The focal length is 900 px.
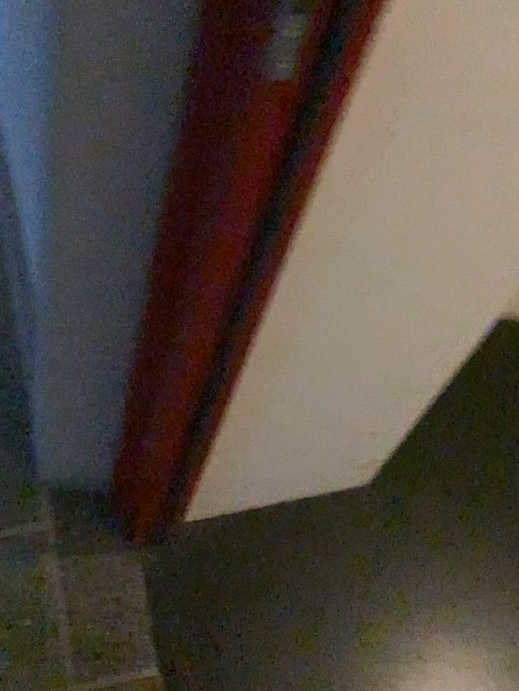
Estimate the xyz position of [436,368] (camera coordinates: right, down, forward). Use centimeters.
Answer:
(21, 3, 107)

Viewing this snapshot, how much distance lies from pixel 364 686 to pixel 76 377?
1.91 ft

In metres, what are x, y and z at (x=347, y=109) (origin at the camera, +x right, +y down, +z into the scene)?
(0.06, -0.16, 0.61)

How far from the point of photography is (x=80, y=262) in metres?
0.87

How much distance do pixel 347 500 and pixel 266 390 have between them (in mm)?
435

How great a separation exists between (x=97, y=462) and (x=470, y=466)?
0.60 metres

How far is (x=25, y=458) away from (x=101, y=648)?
0.28 metres

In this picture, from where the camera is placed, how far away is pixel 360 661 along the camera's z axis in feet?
4.15

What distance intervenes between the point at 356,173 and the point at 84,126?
0.22 m

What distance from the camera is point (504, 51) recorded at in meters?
0.62

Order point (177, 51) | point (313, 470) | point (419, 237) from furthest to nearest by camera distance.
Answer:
point (313, 470), point (419, 237), point (177, 51)

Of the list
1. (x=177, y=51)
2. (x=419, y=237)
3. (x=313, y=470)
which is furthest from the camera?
(x=313, y=470)

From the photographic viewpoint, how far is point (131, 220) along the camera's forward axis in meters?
0.80

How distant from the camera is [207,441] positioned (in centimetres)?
102

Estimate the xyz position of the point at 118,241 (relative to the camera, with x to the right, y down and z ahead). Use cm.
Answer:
(-13, -10, 83)

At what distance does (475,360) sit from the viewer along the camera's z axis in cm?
154

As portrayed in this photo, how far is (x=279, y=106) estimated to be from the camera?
62 centimetres

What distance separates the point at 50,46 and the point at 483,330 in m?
0.56

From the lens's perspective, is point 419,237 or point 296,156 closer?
point 296,156

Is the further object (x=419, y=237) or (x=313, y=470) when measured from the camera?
(x=313, y=470)

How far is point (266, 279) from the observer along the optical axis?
2.49ft

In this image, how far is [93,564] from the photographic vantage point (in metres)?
1.25
